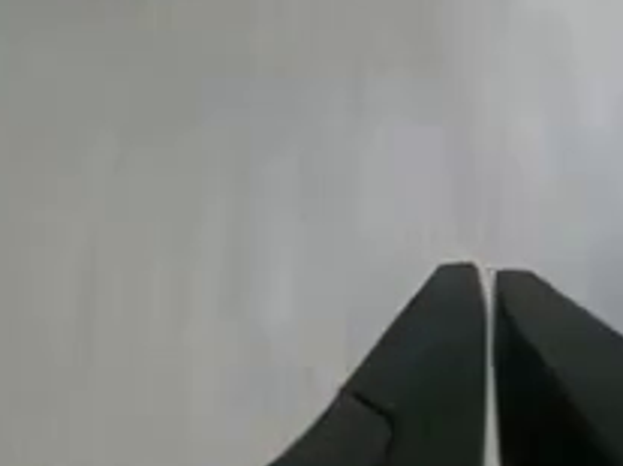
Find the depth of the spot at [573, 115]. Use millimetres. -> approximately 300 mm
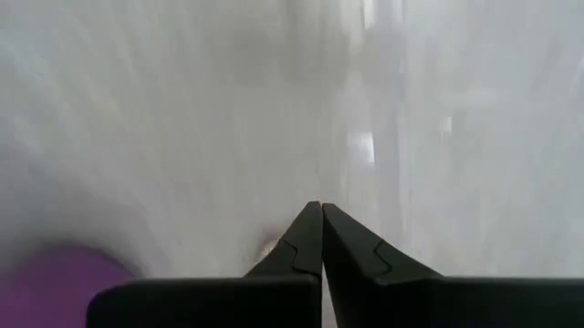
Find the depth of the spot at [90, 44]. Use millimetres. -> approximately 164 mm
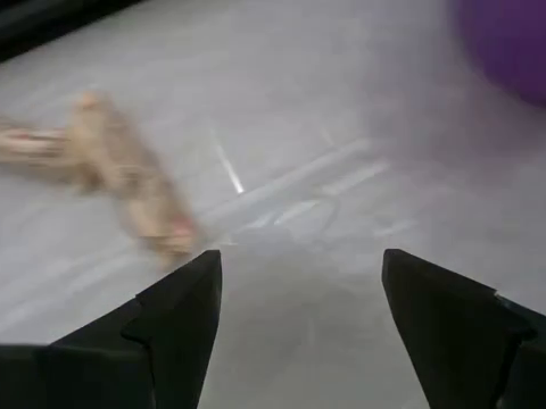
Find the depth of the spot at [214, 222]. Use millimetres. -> approximately 167 mm
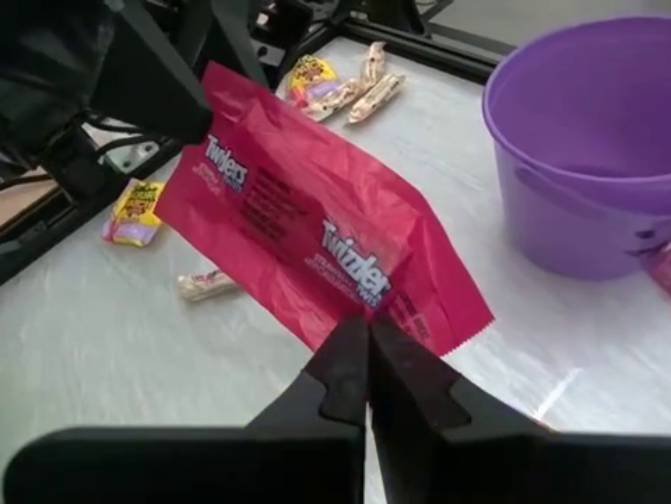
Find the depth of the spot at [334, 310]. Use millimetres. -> approximately 122 mm
